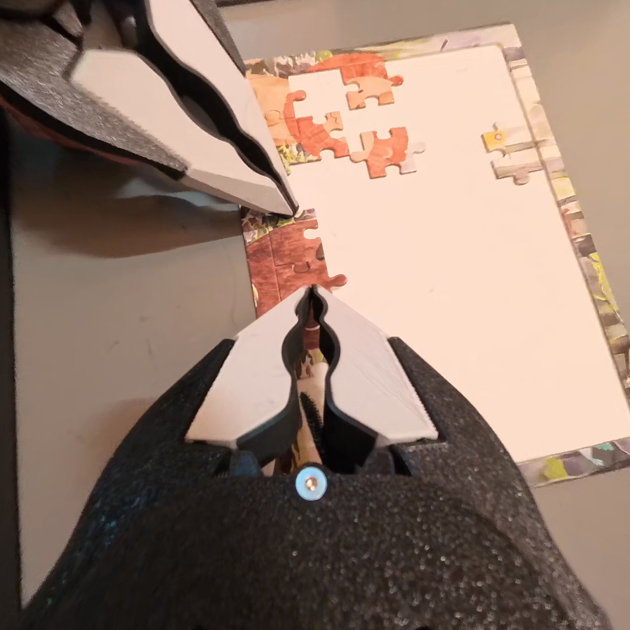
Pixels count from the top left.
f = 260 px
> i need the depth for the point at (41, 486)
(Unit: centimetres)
About 14.3 cm.
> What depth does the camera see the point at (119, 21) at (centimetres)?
10.7 cm from the camera.
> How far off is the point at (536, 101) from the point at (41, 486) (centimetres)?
Just about 39.0 cm.
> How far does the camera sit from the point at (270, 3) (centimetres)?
The camera is 19.5 cm from the point at (270, 3).
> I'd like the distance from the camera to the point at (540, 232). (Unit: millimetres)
Roughly 170 mm from the viewpoint.
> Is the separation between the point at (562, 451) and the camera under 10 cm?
nope
